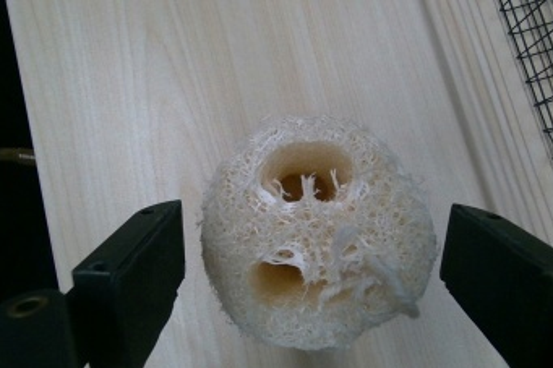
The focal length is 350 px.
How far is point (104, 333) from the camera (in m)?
0.064
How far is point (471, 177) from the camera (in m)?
0.170
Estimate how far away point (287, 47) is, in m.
0.180
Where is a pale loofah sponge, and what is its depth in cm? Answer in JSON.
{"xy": [320, 239], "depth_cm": 8.9}
